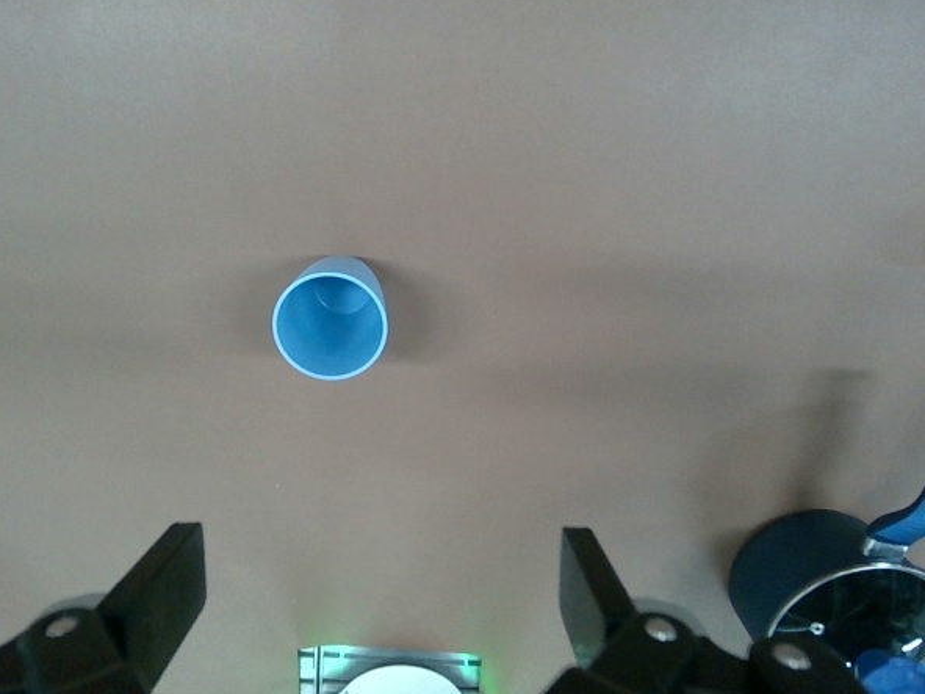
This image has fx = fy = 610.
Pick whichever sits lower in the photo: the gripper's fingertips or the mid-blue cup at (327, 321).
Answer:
the gripper's fingertips
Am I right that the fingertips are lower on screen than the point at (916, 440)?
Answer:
yep
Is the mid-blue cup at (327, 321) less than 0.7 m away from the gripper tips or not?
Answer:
yep
